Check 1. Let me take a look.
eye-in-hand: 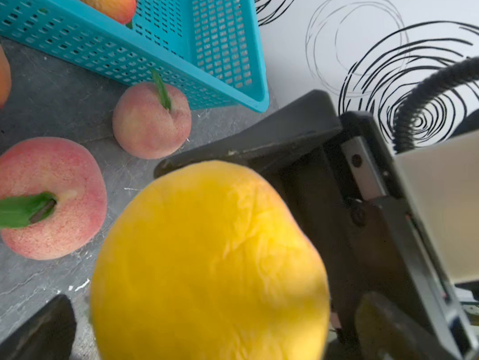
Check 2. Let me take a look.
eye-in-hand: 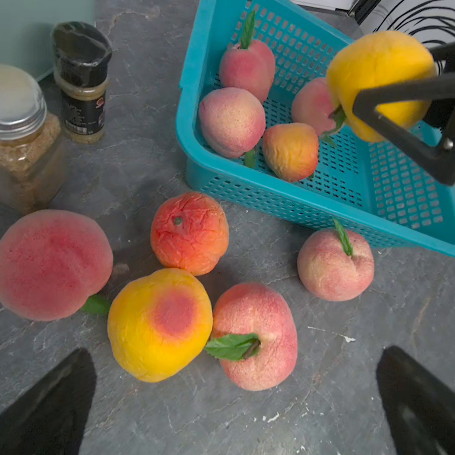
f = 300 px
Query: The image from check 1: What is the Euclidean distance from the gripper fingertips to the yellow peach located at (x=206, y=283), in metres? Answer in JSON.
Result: {"result_m": 0.026}
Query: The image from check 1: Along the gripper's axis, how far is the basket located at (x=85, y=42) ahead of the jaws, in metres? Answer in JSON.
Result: {"result_m": 0.194}
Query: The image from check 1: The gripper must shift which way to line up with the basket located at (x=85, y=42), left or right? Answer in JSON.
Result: {"result": "left"}
